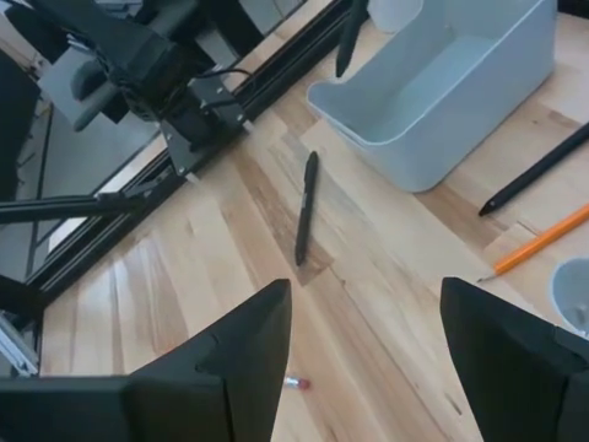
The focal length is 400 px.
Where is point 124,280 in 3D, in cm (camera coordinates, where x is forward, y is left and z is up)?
(54.3, 22.2, -7.8)

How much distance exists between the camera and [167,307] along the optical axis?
464 millimetres

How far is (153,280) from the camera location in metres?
0.505

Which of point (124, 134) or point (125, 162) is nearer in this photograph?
point (125, 162)

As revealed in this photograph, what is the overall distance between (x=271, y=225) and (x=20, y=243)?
3364mm

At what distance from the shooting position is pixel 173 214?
56.0 cm

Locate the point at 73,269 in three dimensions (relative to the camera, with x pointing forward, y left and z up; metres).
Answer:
(0.609, 0.323, -0.071)

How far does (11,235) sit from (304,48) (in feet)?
11.743

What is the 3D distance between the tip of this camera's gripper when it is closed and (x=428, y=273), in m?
0.216

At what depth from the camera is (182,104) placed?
52.8cm

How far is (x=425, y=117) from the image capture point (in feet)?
0.919

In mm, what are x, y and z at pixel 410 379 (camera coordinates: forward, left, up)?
(271, -81, -111)

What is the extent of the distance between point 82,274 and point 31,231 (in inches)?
118.90

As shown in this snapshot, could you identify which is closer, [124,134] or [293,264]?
[293,264]

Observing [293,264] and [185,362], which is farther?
[293,264]

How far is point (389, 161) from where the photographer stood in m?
0.310

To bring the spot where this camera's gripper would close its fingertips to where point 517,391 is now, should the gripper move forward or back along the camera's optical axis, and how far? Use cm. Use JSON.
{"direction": "back", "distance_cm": 4.0}

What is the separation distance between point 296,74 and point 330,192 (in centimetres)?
23.2

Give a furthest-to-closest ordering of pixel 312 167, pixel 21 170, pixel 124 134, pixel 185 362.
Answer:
pixel 21 170 → pixel 124 134 → pixel 312 167 → pixel 185 362

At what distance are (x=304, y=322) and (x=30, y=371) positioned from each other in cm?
42.0

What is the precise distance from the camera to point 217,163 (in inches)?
22.24

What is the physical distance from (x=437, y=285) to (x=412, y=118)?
0.609 feet

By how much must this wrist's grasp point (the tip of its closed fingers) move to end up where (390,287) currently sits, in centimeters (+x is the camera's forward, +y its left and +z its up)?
(20.9, -5.8, -3.5)

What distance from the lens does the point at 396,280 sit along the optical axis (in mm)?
317

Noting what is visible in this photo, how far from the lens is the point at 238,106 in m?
0.560

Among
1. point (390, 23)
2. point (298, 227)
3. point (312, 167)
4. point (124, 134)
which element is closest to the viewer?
point (298, 227)

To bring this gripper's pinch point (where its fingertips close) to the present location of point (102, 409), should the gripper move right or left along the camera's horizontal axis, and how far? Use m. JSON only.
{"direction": "left", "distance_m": 0.037}
